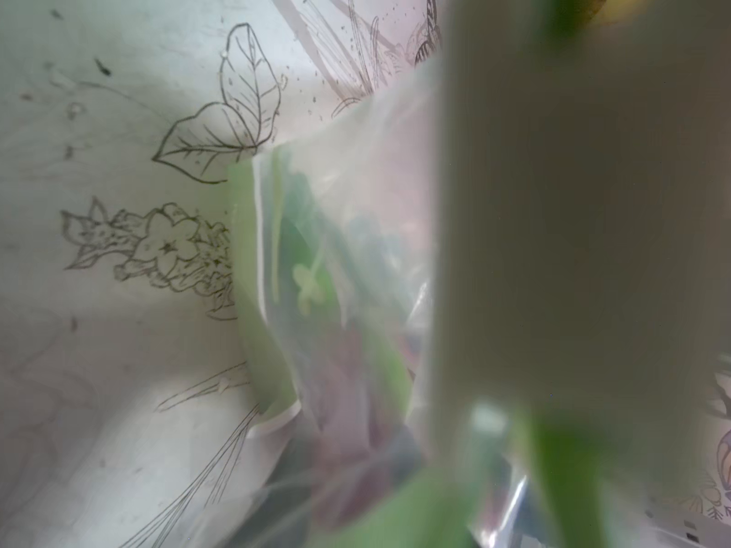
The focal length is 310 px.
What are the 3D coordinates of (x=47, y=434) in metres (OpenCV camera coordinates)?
(-0.084, 0.040, 0.079)

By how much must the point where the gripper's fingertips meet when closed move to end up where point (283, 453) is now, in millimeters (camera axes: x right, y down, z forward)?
(-37, 34, 55)

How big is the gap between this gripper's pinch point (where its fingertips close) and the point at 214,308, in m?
0.068

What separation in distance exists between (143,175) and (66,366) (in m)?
0.055

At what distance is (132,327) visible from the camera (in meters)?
0.093

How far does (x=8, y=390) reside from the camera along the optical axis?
0.236ft

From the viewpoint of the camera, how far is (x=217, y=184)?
0.371 ft

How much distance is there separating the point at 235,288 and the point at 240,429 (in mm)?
57

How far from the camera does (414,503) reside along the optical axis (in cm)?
8.4

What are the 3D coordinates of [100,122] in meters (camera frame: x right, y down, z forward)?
(-0.074, -0.040, 0.083)

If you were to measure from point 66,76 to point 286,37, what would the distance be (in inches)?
3.52

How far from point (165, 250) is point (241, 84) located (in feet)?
0.223

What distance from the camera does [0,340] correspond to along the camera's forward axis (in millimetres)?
70

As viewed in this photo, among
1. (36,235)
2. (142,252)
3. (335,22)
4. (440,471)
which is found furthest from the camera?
(335,22)

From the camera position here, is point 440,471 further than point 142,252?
Yes

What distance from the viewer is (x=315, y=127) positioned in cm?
15.5

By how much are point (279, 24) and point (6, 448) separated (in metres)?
0.162

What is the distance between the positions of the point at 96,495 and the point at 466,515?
10.4 centimetres

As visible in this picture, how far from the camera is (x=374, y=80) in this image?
0.647 feet

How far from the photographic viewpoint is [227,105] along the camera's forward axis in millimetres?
114

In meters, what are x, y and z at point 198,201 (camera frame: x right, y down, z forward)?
(-0.060, -0.024, 0.108)

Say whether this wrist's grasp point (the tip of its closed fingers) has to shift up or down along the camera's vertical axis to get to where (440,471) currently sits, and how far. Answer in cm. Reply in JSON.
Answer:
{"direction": "down", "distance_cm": 2.4}

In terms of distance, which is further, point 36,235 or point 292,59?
point 292,59

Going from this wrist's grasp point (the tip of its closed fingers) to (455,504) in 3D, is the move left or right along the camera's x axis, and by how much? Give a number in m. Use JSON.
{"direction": "right", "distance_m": 0.022}

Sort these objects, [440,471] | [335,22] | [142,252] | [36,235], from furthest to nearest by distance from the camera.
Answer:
[335,22] > [440,471] > [142,252] > [36,235]

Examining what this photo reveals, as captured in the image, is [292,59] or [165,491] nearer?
[165,491]

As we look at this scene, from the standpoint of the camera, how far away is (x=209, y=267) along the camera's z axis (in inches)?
4.45
